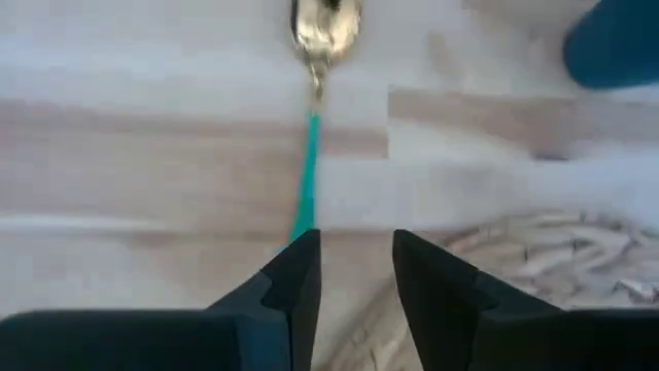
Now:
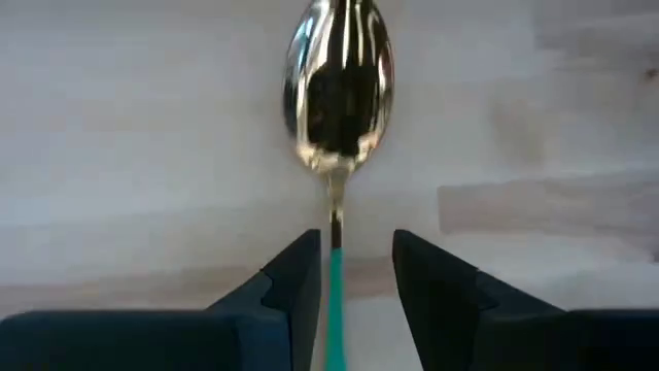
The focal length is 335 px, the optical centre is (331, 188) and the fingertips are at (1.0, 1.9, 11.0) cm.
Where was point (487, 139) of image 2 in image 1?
[423, 60]
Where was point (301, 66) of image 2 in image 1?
out of view
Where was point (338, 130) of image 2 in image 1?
[326, 18]
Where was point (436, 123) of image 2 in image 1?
[390, 43]
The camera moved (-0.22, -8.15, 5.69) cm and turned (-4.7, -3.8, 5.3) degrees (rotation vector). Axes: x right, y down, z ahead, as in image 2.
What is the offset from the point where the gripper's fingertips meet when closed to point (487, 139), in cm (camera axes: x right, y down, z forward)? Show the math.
In image 1: (423, 60)
Lens distortion: small
Corrected for the turn = (423, 60) rotated by (4.7, 3.8, -5.3) degrees = (437, 15)
Disparity in y = 15 - 139 = -124 px
Pixels from centre = 15 - 188 = -173 px
Depth = (focal length * move down - pixels from centre * move ahead) / disparity = (335 * (-8.15) - (-173) * 5.69) / (-124) = (-2730.25 - (-984.37)) / (-124) = -1745.88 / (-124) = 14.1 cm
Right of the camera = (x - centre x) * depth / focal length = (487 - 331) * 14.1 / 335 = 6.6 cm
Down from the camera = (y - centre y) * depth / focal length = (139 - 188) * 14.1 / 335 = -2.1 cm
From the fingertips = (right, down, depth) - fingertips = (6.6, -2.1, 14.1) - (1.0, 1.9, 11.0) = (5.6, -4.0, 3.1) cm
Would the fingertips close on that exact spot? no
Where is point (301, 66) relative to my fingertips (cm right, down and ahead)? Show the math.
In image 1: out of view, so can't triangulate
Depth by eye: about 11.4 cm
Right of the camera = (x - centre x) * depth / focal length = (301 - 331) * 11.4 / 335 = -1.0 cm
Down from the camera = (y - centre y) * depth / focal length = (66 - 188) * 11.4 / 335 = -4.2 cm
From the fingertips = (right, down, depth) - fingertips = (-1.0, -4.2, 11.4) - (1.0, 1.9, 11.0) = (-2.0, -6.1, 0.4) cm
Would the fingertips close on that exact spot? no
